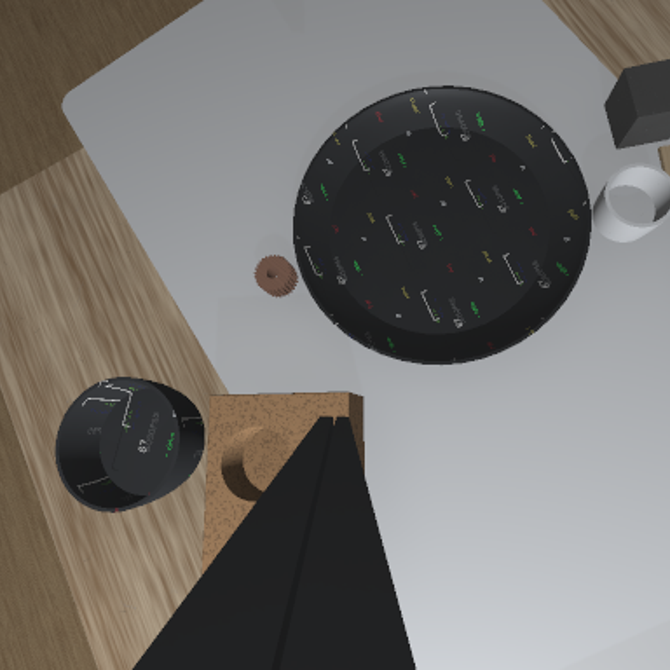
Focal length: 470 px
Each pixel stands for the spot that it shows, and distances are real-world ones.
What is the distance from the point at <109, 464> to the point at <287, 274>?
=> 6.3 inches
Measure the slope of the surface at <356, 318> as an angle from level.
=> 33 deg
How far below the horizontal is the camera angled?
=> 75 deg
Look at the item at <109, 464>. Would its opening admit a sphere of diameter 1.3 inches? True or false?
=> true
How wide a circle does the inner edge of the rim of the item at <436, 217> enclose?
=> 6.9 inches
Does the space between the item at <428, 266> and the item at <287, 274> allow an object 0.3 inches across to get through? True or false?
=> false
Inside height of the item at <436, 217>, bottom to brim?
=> 0.5 inches
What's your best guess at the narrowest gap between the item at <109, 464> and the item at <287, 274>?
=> 3.2 inches
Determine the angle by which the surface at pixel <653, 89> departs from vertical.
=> 90 deg
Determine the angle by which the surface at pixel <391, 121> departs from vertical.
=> 57 deg
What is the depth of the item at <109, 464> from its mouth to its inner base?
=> 1.2 inches
